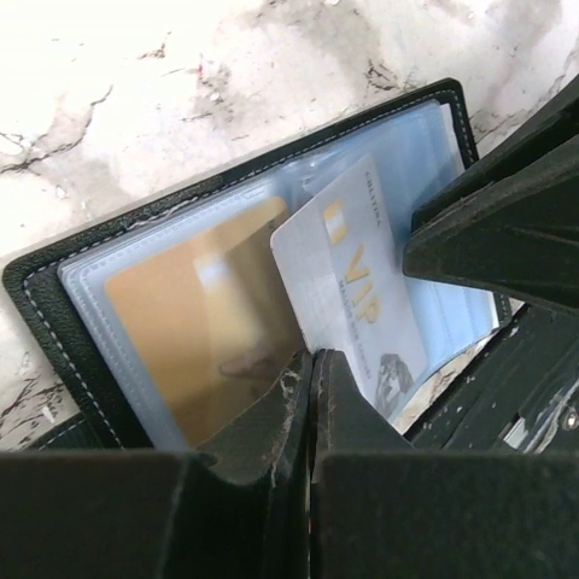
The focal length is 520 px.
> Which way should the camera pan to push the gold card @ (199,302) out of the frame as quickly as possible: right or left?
right
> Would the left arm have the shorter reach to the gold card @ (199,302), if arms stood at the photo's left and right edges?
yes
